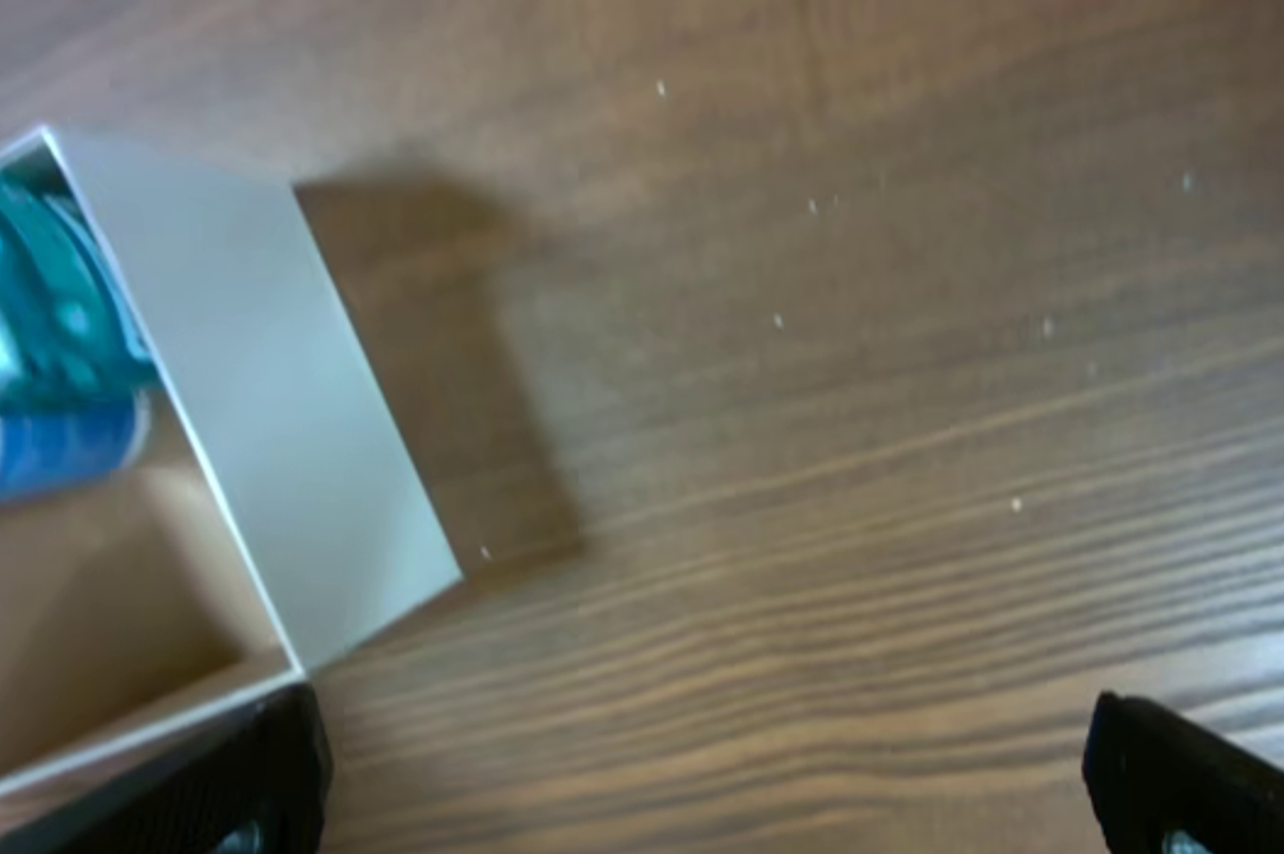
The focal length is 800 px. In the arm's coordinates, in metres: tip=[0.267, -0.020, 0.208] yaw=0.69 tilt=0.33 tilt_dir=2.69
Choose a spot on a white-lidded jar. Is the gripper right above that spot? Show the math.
White-lidded jar: at (28, 452)
Where the gripper would land: (811, 454)
Error right in the image ≈ -0.301 m
Error up in the image ≈ 0.000 m
Image right, in the arm's axes = (cos(yaw), sin(yaw)) = (cos(0.69), sin(0.69)) = (0.771, 0.637)
Image up, in the arm's axes = (-sin(yaw), cos(yaw)) = (-0.637, 0.771)
Move = error right * image right + error up * image up = -0.301 * (0.771, 0.637) + 0.000 * (-0.637, 0.771) = (-0.232, -0.192) m
New position = tip + move = (0.267, -0.020) + (-0.232, -0.192) = (0.035, -0.212) m
Length of the move = sqrt((-0.232)^2 + (-0.192)^2) = 0.301 m
Lined up (within 0.02 m)? 0.301 >= 0.02, so no
